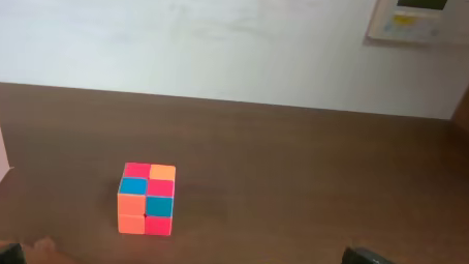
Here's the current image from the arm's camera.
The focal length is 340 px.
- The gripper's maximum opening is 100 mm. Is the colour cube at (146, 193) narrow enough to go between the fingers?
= Yes
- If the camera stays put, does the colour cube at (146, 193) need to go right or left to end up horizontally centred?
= right
